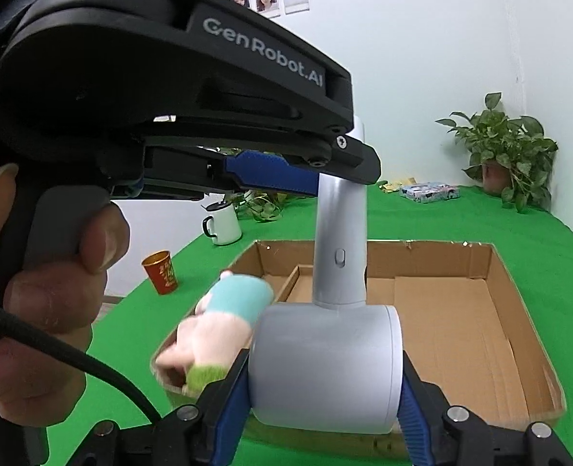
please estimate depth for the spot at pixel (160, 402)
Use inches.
13.0in
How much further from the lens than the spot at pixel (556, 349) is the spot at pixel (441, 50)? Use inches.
24.2in
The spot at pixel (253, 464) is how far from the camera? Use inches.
9.2in
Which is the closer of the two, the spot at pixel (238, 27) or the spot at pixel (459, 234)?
the spot at pixel (238, 27)
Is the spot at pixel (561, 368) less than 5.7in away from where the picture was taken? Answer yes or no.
no
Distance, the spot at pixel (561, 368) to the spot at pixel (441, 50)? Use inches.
43.9in
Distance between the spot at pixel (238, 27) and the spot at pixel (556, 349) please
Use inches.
18.5in
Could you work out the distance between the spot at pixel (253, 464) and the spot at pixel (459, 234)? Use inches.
25.9in
